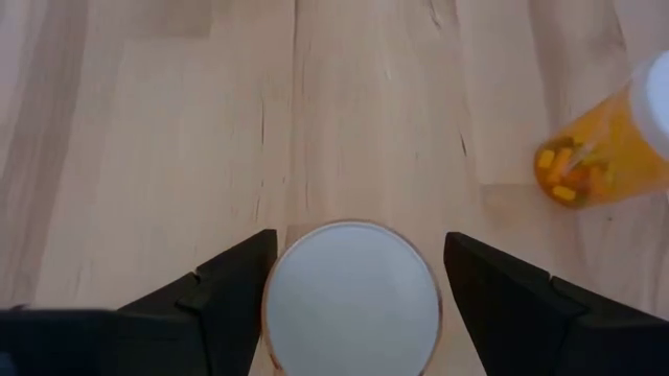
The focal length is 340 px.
Operator: Which of the white cap near x=649, y=94 or the white-capped orange medicine bottle near x=602, y=161 leaves more empty space between itself and the bottom of the image?
Robot: the white cap
Operator: Were the white-capped orange medicine bottle near x=602, y=161 moved across to the gripper's other side, would it appear left of the gripper in the image?
Robot: yes
Operator: Assuming x increases rightward, does the white cap near x=649, y=94 have a larger x-coordinate than the image's centre pixel?
Robot: yes
